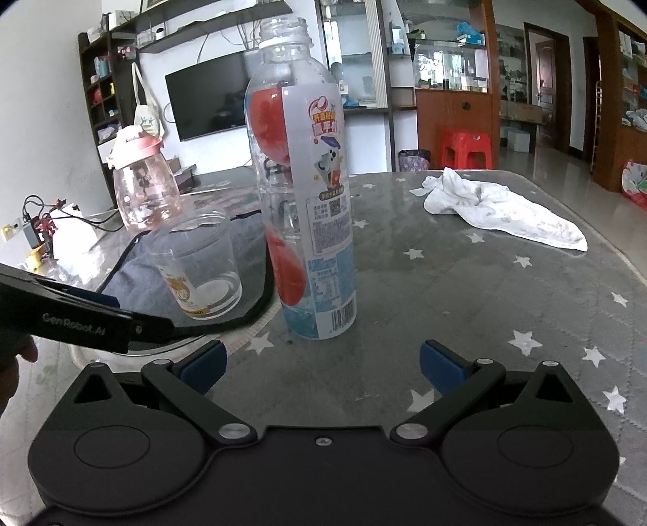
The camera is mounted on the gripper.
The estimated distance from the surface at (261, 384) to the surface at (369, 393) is 0.075 m.
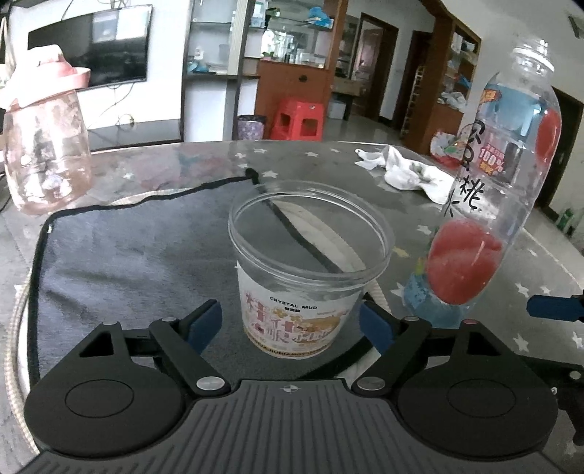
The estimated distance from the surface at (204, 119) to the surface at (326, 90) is 1.139 m.
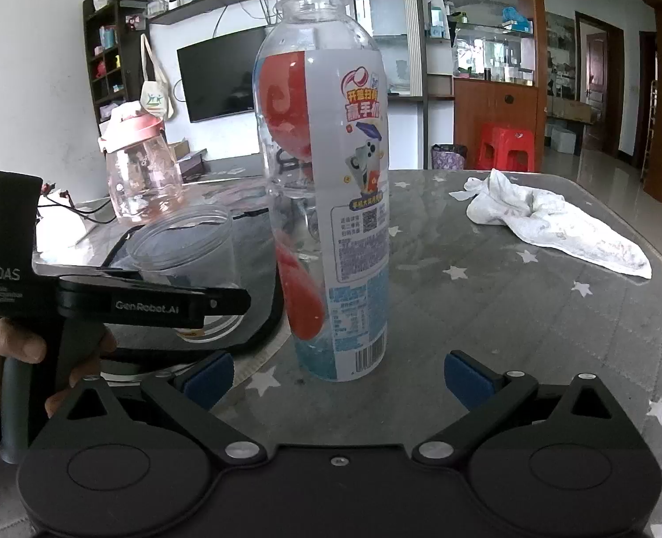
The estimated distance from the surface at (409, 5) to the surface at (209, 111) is 1.519 m.
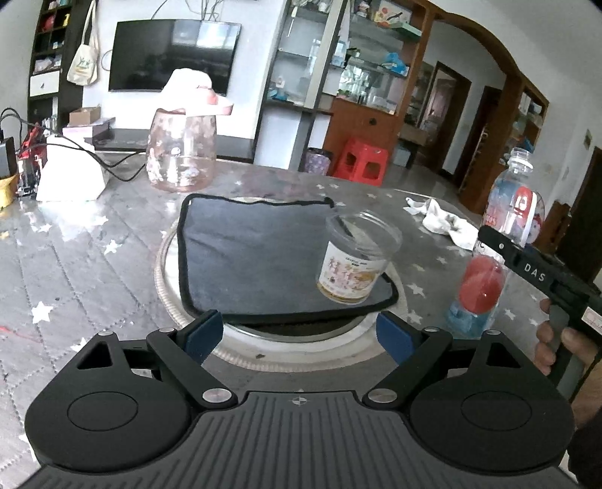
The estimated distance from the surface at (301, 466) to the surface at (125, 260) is 0.291 m.
